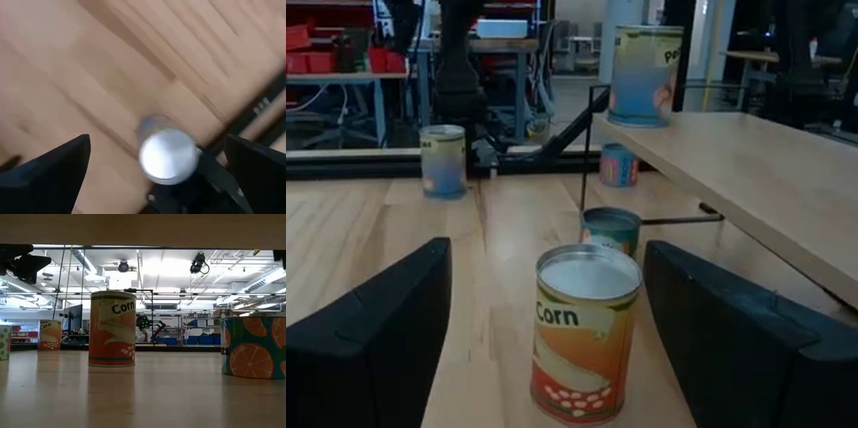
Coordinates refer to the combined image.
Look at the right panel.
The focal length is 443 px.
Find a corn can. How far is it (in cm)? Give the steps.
Position in the image: (583, 334)
Edges: (534, 331), (630, 336)
Size in the image = sqrt((630 - 534)^2 + (336 - 331)^2) = 96 px
True size ≈ 6.1 cm
Depth = focal length * true size / size in the image = 443 * 6.1 / 96 = 28.1 cm
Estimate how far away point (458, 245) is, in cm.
52.3
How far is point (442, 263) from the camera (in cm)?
9.1
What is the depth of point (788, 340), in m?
0.061
